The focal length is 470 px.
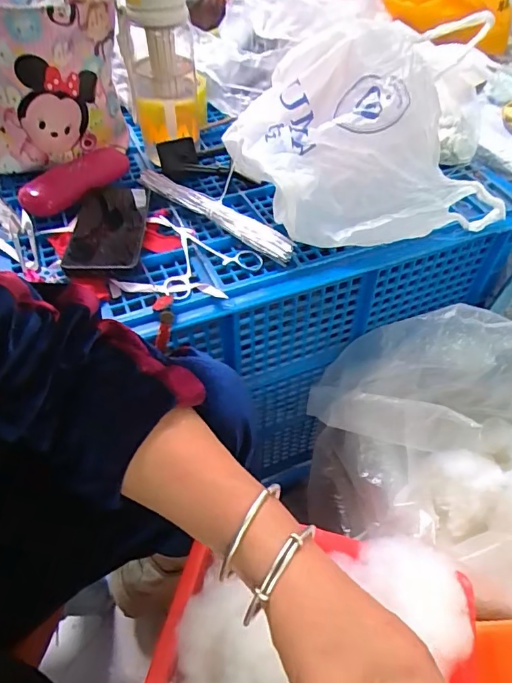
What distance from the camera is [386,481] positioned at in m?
0.539

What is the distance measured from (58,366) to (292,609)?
220mm

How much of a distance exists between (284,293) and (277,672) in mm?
331

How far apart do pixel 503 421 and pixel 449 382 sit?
11.0cm

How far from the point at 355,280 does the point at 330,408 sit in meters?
0.153

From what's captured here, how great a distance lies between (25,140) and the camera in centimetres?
57.1

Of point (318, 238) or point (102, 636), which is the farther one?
point (102, 636)

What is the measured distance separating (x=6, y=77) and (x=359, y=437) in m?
0.559

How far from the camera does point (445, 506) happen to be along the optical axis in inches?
21.48

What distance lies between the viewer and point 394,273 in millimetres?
571

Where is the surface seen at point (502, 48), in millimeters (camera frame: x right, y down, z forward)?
(476, -564, 910)

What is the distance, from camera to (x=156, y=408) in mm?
334

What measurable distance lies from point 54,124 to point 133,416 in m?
0.408

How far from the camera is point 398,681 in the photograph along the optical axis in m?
0.227

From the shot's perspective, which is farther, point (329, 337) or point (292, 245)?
point (329, 337)

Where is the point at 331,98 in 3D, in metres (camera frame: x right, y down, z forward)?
(0.084, -0.271, 0.525)

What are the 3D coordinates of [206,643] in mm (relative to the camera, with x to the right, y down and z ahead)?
(-38, 234, 366)

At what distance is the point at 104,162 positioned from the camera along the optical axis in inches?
23.31

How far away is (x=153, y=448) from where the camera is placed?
0.309 m

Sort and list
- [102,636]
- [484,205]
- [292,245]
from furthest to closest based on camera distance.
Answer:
[102,636] → [484,205] → [292,245]

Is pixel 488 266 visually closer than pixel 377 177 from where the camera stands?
No

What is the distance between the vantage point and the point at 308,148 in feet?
1.699

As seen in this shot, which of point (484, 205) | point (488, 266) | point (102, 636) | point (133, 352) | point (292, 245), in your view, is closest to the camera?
point (133, 352)
